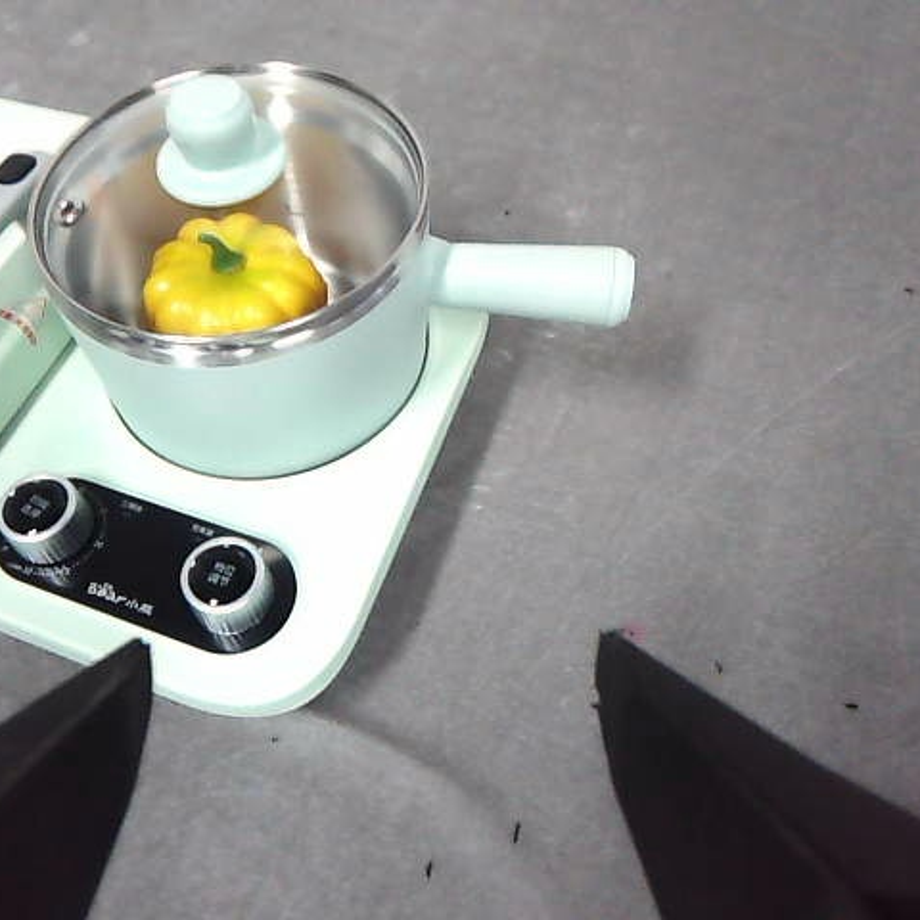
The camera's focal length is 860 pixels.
For pointing straight at the lid, is the needed shift up or down in the camera frame? Up.
How far does the hand have to reach forward to get level with the steamer? Roughly is fine. Around 8 in forward.
What is the projected distance from the fingertips to the yellow pumpkin along the approach direction? Roughly is fine. 11 in along the approach axis.
